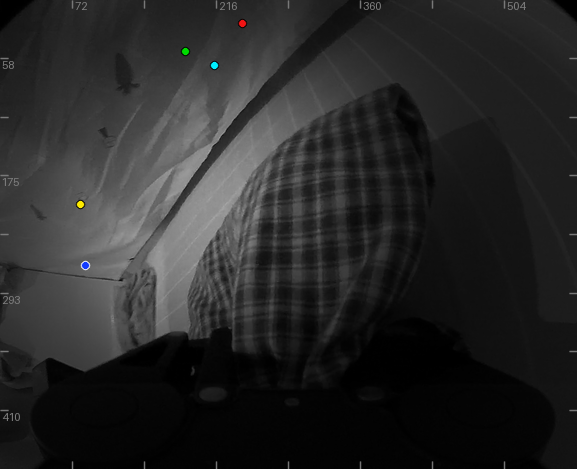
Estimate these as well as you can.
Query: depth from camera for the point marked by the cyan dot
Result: 29.6 cm.
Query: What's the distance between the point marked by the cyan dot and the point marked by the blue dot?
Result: It's about 72.5 cm.
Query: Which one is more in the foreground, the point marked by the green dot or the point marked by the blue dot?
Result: The point marked by the green dot is closest.
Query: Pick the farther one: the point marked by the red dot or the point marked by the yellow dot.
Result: The point marked by the yellow dot, by depth.
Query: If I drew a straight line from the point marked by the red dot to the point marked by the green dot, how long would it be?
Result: That's roughly 8.3 cm.
